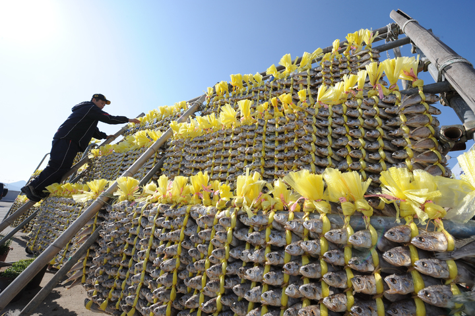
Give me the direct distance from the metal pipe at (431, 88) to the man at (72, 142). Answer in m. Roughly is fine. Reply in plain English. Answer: It comes to 3.5 meters.
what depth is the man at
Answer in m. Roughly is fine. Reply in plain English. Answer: It's 3.1 meters away.
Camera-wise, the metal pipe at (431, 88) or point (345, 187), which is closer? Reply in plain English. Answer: Going with point (345, 187).
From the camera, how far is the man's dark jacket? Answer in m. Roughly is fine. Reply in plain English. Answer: Estimated at 3.2 meters.
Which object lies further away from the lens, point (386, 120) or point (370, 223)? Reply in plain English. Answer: Point (386, 120) sits farther back.
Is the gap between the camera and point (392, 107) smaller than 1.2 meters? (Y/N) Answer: N.
